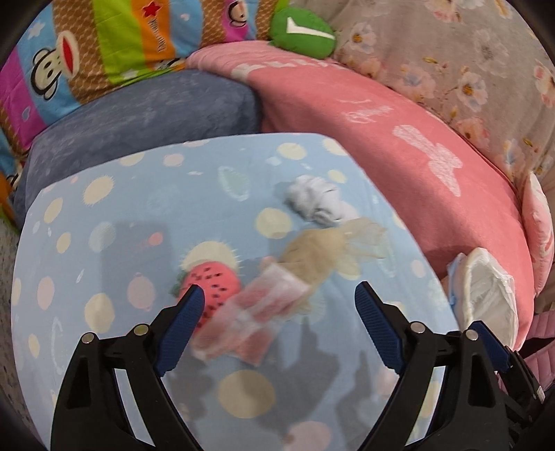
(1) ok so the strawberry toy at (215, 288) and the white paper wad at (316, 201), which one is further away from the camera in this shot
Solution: white paper wad
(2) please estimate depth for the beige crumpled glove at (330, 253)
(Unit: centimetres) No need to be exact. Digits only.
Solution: 19
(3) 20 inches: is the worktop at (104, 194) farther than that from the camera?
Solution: no
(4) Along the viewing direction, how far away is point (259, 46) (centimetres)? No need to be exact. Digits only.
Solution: 72
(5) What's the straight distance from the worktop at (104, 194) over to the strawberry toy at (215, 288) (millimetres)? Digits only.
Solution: 239
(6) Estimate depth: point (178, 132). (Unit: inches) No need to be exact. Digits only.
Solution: 18
